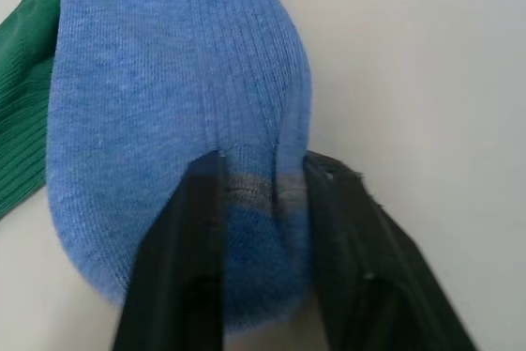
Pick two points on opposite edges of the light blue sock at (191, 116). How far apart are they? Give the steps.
Physical span ≈ 7.5 cm
Edges: (49, 116), (308, 116)
Apparent span = 308 − 49 = 259 px
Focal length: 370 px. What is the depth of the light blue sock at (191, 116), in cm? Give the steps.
Depth = focal length × physical span / apparent span = 370 × 7.5 / 259 = 10.7 cm
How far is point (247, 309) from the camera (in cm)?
7.5
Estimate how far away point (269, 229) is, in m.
0.084
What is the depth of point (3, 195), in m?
0.112
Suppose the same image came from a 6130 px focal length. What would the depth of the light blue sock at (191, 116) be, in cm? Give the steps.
Depth = focal length × physical span / apparent span = 6130 × 7.5 / 259 = 177.5 cm
